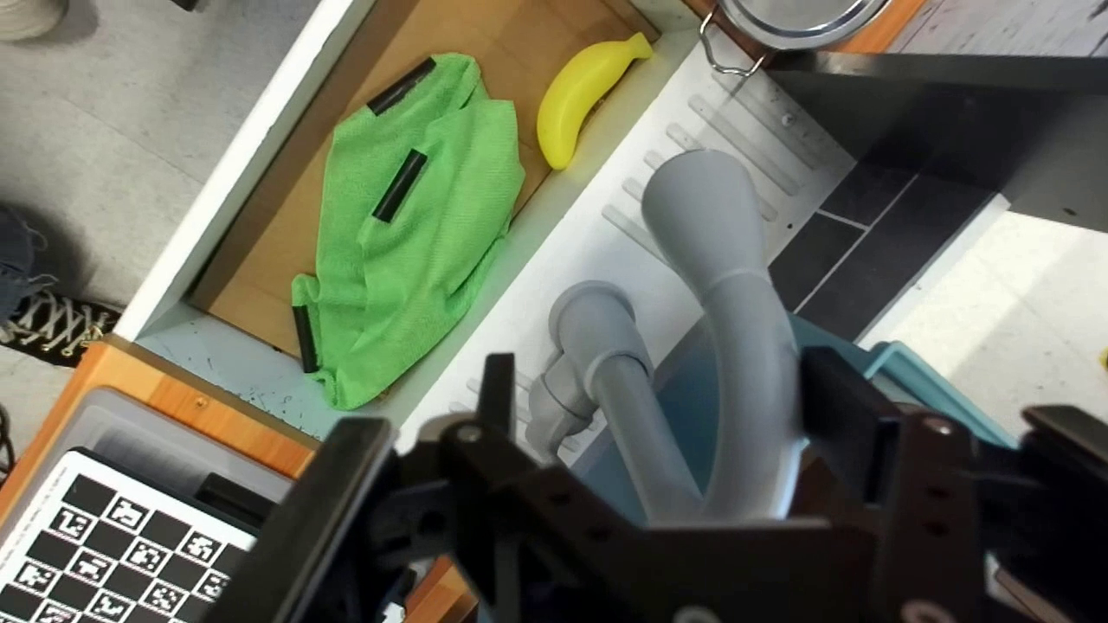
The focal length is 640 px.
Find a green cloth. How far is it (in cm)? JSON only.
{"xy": [424, 233], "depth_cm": 40.5}
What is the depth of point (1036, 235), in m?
1.123
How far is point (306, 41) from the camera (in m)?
0.318
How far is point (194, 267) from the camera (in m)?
0.387
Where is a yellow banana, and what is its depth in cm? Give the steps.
Position in the image: (584, 94)
Edges: (540, 149), (624, 39)
Size in the image = √((624 − 540)² + (149 − 39)²) = 138 px
Real size ≈ 8.5 cm
Distance = focal length × real size ÷ size in the image = 640 × 8.5 ÷ 138 = 39.4 cm
